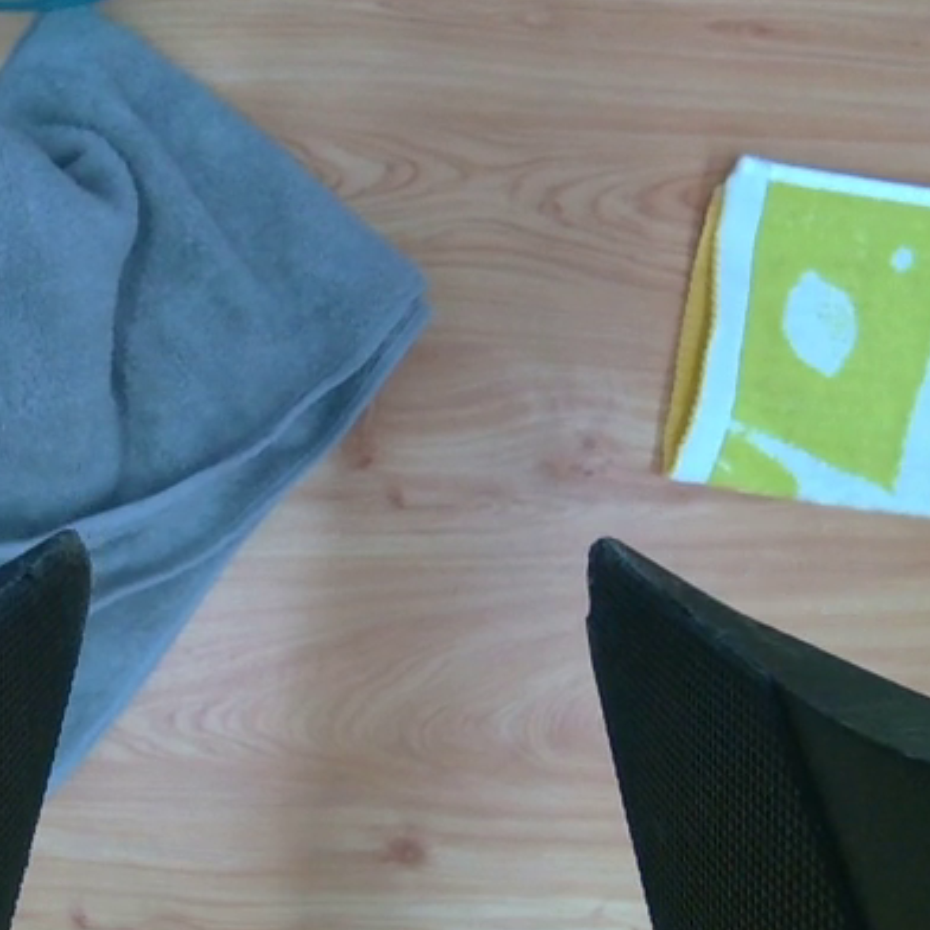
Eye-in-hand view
**whats the distance to the grey towel near 103,323 from the gripper fingers
(in inches)**
6.6 inches.

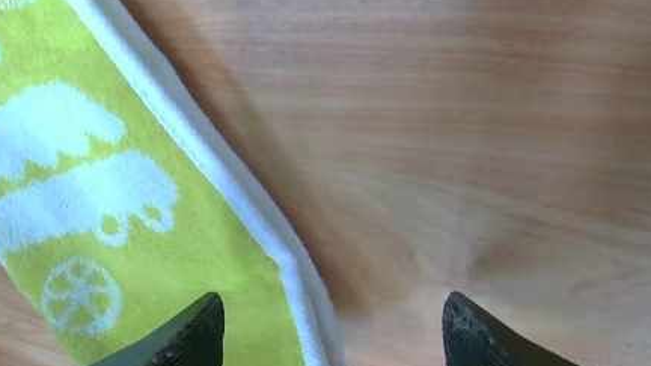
**whats the distance to the towel near 11,74 from the gripper fingers
(in inches)**
4.6 inches.

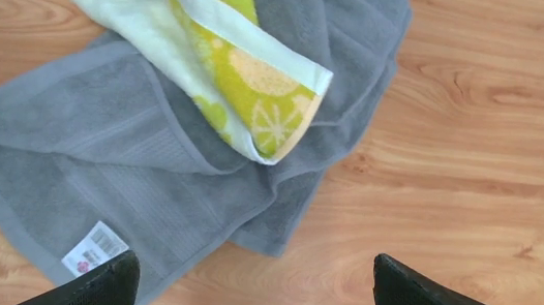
**whats the distance to the cloth near 183,8 from the gripper fingers
(in inches)**
8.0 inches.

